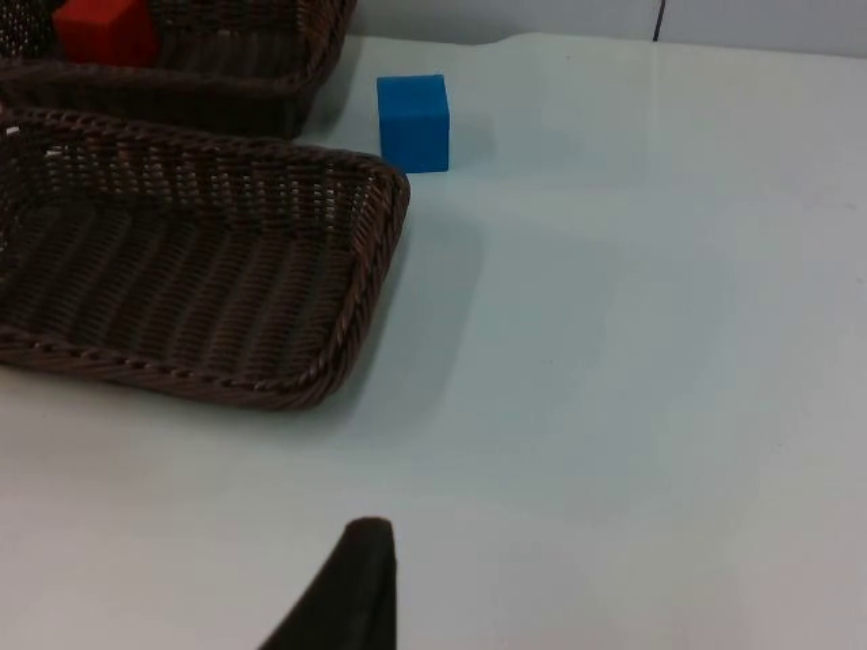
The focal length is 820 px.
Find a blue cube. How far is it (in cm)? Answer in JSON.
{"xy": [415, 121], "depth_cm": 57.1}
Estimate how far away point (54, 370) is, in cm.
43.2
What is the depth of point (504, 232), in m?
0.564
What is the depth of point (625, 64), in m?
0.697
